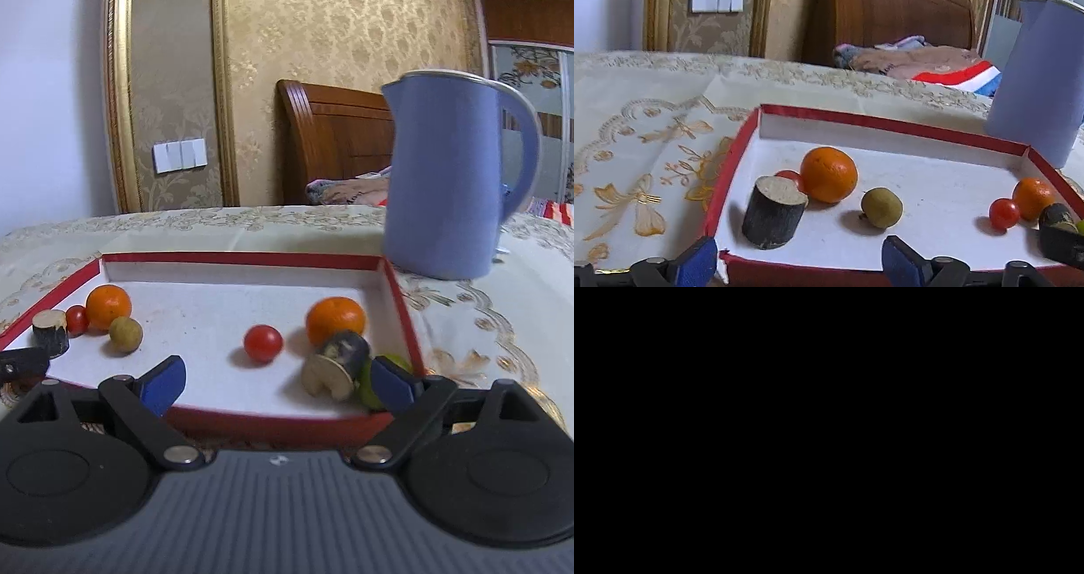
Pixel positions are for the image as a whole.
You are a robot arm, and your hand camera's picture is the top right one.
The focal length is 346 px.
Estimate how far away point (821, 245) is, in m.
0.22
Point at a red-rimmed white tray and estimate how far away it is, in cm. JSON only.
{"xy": [877, 123], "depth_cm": 33.4}
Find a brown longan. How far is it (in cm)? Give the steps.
Pixel: (880, 207)
Edge pixels: (867, 191), (894, 224)
Size in the image = √((894 − 867)² + (224 − 191)²) = 43 px
Real size ≈ 3.0 cm
Depth = focal length × real size ÷ size in the image = 346 × 3.0 ÷ 43 = 24.1 cm
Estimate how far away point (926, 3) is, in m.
1.67
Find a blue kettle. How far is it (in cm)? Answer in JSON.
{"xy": [1047, 83], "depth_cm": 36.7}
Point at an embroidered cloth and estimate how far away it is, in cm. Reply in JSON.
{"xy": [596, 175], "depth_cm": 24.5}
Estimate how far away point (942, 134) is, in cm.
34.0
